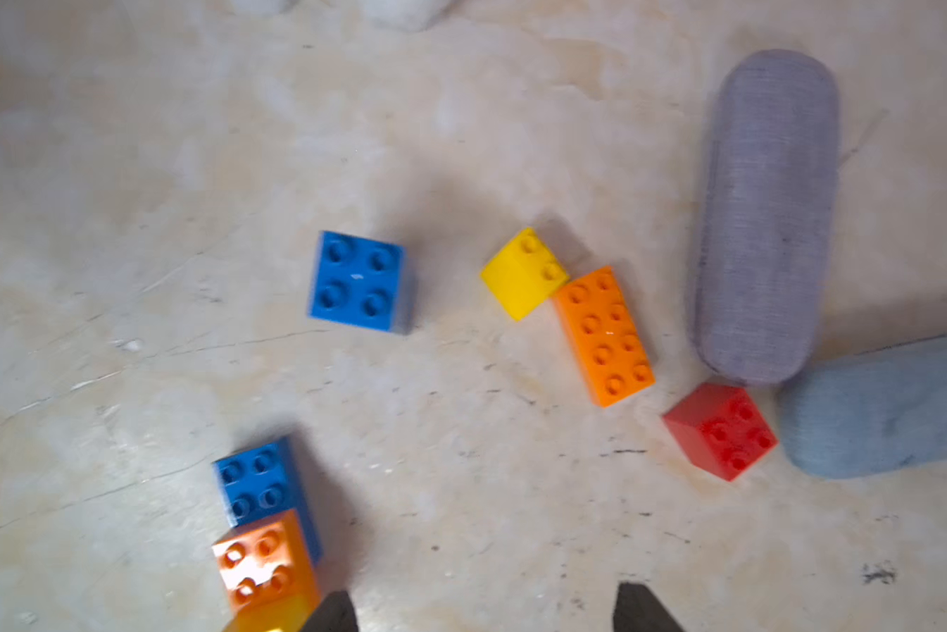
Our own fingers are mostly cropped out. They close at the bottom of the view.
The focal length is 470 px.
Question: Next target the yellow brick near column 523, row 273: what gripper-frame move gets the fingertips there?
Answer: That's 20 mm right, 18 mm up and 167 mm forward.

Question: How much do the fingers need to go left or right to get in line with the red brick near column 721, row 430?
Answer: 118 mm right to line up with the red brick near column 721, row 430.

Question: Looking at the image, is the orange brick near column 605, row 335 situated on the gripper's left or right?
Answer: Easy: right.

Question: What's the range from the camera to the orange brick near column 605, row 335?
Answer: Depth: 250 mm.

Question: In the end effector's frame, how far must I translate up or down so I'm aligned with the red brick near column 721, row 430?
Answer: The up/down move of the end effector in its own frame that lines it up with the red brick near column 721, row 430 is 47 mm down.

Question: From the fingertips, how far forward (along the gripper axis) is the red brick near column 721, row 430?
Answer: 134 mm from the fingertips.

